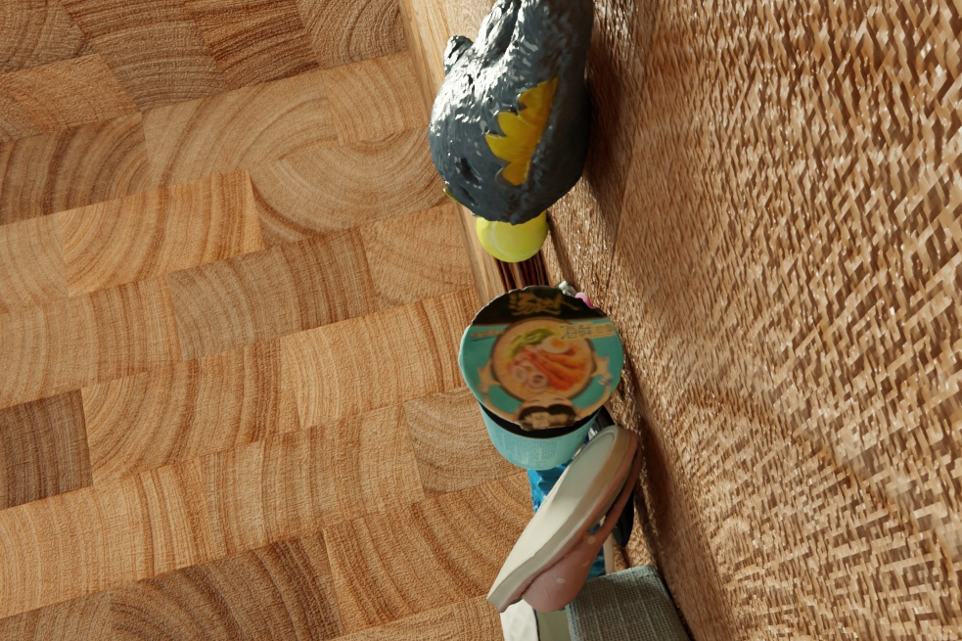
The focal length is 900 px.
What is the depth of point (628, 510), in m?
0.728
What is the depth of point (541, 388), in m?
0.601
